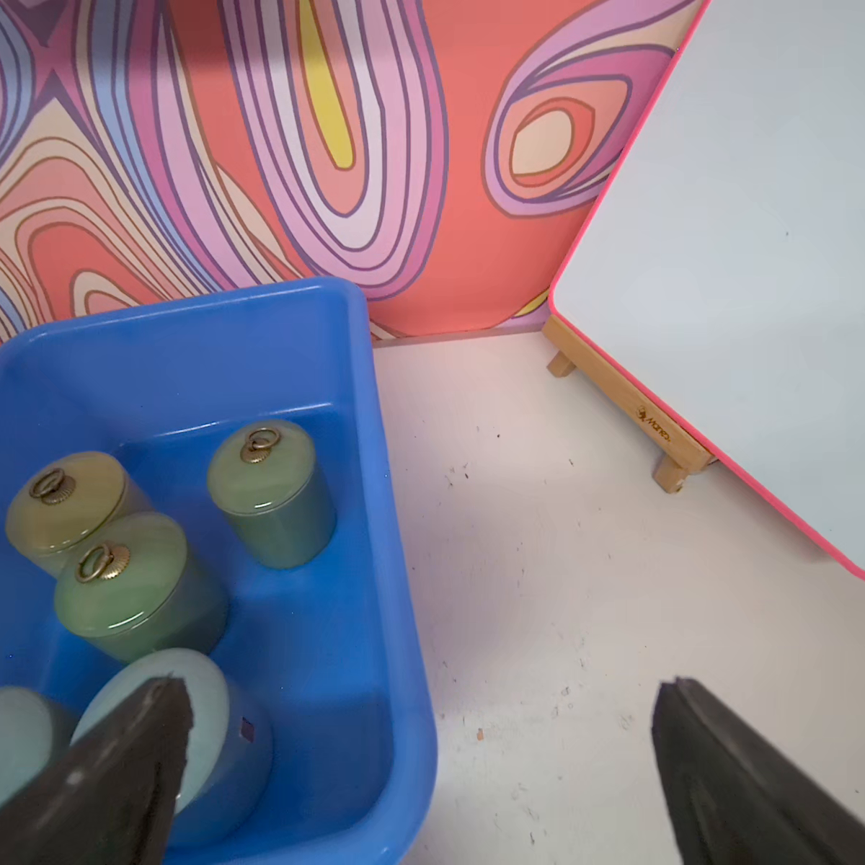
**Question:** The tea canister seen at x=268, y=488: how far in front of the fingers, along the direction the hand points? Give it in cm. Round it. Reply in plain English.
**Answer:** Something like 23 cm.

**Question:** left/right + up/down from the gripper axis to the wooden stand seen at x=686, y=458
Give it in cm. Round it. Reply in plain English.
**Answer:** To center the wooden stand seen at x=686, y=458 on the tool axis, the gripper moves 20 cm to the right and 10 cm down.

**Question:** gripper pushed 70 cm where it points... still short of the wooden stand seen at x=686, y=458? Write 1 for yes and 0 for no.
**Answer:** 0

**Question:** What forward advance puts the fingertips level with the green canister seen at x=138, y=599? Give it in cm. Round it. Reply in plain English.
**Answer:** Roughly 16 cm.

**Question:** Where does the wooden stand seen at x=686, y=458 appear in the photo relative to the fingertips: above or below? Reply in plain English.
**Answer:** The wooden stand seen at x=686, y=458 appears above the fingertips in the photo.

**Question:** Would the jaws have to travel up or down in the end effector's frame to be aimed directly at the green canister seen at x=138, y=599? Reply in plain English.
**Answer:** Shift down.

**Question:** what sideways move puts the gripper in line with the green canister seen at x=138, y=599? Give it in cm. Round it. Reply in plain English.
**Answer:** 18 cm to the left.

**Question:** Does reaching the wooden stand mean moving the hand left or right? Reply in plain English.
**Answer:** Looks like right.

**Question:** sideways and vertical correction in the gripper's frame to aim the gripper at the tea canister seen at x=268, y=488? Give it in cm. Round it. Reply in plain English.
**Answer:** It's 12 cm to the left and 10 cm down in the gripper's frame.

